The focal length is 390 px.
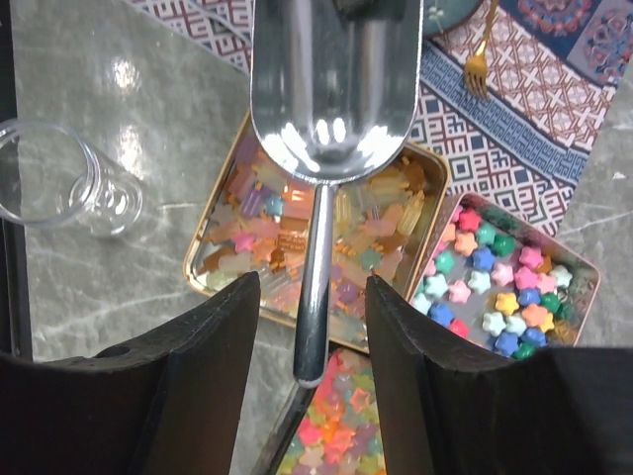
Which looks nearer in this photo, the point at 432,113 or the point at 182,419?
the point at 182,419

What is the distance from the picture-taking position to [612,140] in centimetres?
45.1

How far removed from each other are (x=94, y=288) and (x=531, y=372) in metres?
0.37

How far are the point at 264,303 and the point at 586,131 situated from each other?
404 mm

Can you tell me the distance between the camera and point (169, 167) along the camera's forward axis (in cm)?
35.0

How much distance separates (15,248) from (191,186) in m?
0.15

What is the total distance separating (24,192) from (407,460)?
0.38 meters

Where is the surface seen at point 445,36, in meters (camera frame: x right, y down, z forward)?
(0.129, -0.212, 0.412)

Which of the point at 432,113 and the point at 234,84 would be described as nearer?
the point at 234,84

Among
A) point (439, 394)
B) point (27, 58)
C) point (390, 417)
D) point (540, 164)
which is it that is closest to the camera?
point (439, 394)

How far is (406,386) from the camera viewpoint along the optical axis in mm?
80

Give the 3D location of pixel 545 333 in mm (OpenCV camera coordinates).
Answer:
(232, 103, 405)

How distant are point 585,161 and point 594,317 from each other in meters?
0.17

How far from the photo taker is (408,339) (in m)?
0.08

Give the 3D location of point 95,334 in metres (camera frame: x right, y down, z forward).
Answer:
(-0.197, 0.085, 0.331)

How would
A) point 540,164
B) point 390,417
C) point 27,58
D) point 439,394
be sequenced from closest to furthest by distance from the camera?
point 439,394
point 390,417
point 27,58
point 540,164

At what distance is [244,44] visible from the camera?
36.5 cm

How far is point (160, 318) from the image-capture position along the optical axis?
1.124 ft

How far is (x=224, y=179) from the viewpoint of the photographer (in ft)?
1.10

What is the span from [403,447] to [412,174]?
31.4 cm

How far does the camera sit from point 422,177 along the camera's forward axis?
1.229 feet

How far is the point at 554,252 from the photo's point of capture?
394mm

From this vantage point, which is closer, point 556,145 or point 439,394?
point 439,394
